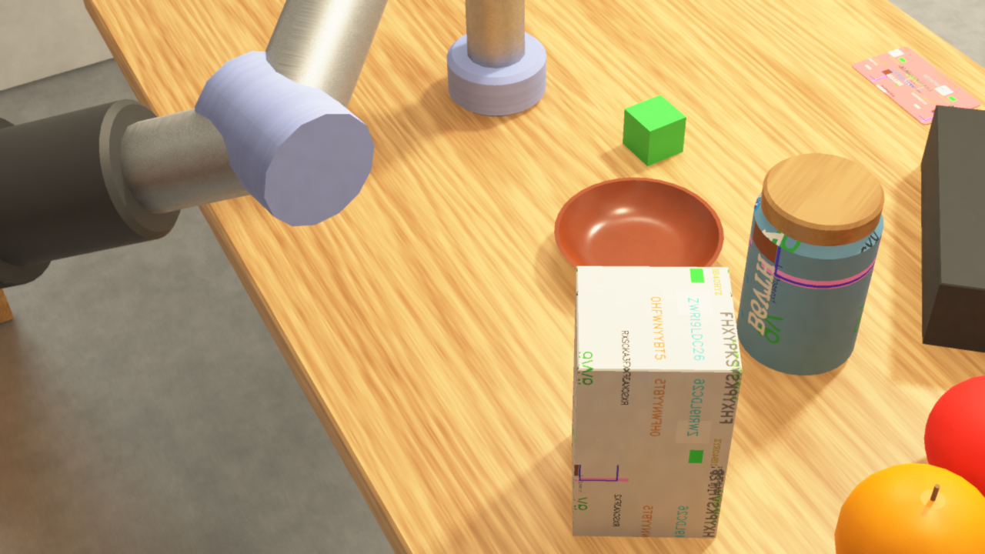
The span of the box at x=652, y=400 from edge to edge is 0.08 m.
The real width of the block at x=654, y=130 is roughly 0.05 m.
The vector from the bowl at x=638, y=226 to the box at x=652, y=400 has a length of 0.27 m.
